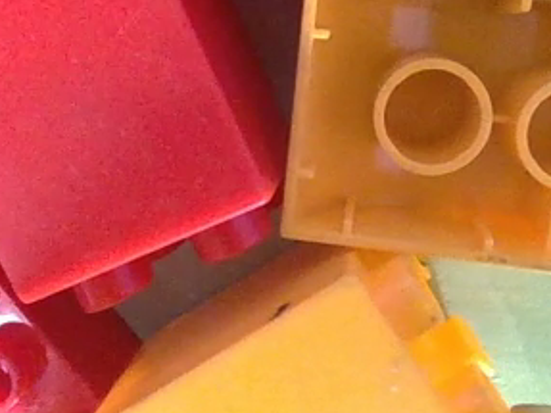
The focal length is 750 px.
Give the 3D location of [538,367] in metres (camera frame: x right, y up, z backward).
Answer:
(0.039, -0.024, -0.112)

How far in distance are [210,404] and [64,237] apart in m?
0.024

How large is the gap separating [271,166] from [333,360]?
0.022 metres

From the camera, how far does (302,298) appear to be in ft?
0.270

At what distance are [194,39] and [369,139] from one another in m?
0.025

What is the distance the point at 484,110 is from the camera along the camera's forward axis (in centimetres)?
8.3

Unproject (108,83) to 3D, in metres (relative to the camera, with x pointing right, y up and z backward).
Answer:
(-0.018, 0.013, -0.078)

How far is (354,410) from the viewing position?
0.273ft

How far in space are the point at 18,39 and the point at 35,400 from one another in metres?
0.050

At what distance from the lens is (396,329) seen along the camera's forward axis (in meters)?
0.082

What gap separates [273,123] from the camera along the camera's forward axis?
0.090m

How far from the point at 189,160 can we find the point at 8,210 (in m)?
0.021

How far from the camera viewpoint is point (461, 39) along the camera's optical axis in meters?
0.093

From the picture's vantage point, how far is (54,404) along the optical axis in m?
0.102

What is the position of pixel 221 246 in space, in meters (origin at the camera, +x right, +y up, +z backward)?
(-0.006, -0.004, -0.085)

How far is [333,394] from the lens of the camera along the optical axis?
0.272 feet

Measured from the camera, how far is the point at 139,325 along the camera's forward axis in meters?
0.119

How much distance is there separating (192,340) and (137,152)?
0.028 m
